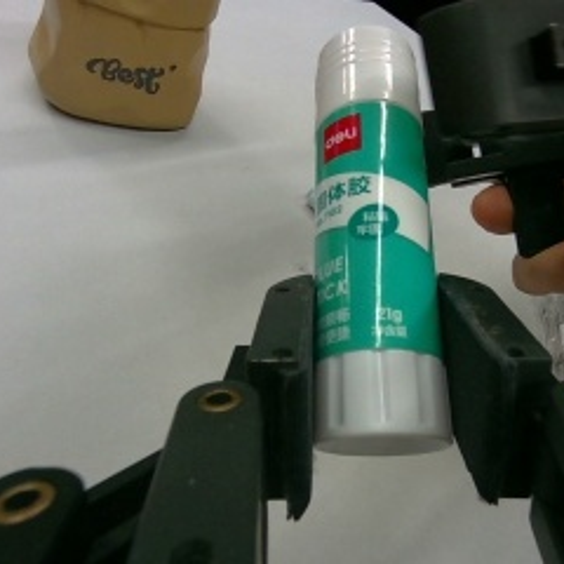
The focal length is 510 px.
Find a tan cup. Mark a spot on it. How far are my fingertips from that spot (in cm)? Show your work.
Where the fingertips would meet: pixel (379, 311), depth ≈ 11.2 cm
Tan cup: pixel (125, 57), depth ≈ 23.3 cm
Forward = object depth - fingertip depth = 23.3 - 11.2 = 12.1 cm
Right of the fingertips ≈ -10.5 cm
Down from the fingertips ≈ -10.9 cm
Straight-line distance = sqrt(forward^2 + right^2 + down^2) = sqrt(12.1^2 + (-10.5)^2 + (-10.9)^2) = 19.4 cm
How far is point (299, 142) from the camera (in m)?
0.319
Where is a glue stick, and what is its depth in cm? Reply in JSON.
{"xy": [372, 250], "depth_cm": 8.5}
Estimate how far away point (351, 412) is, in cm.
7.4
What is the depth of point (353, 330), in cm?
7.9
